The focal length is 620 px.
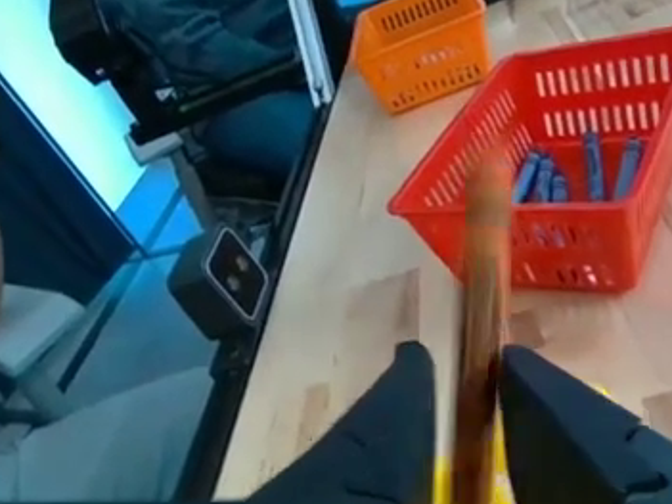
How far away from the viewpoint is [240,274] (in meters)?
0.358

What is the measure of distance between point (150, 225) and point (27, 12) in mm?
976

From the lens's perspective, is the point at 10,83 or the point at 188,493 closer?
the point at 188,493

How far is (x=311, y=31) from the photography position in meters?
0.648

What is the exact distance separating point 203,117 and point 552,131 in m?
0.523

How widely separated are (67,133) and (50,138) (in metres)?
0.136

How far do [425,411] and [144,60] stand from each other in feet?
2.477

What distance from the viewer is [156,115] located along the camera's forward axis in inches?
30.91

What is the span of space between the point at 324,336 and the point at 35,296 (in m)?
0.482

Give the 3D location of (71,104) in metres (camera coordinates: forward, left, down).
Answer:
(2.749, 1.087, -0.613)

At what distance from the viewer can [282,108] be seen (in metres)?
1.364

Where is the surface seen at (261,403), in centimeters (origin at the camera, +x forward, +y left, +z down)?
(31.2, 3.6, 7.5)

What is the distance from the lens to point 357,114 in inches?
22.35

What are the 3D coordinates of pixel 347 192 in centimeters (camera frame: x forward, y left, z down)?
(45.2, -1.0, -4.3)

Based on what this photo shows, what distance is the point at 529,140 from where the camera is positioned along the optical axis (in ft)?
1.217

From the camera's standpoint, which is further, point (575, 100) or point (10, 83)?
point (10, 83)

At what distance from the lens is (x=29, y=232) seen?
238.3 centimetres

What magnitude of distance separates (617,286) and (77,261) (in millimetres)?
2526

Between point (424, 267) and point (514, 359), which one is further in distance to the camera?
point (424, 267)

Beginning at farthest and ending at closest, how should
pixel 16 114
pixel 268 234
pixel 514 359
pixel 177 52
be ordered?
pixel 16 114
pixel 177 52
pixel 268 234
pixel 514 359

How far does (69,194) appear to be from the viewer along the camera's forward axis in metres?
2.574

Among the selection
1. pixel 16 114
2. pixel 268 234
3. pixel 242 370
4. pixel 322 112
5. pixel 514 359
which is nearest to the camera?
pixel 514 359

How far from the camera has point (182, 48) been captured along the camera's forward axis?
4.258 feet
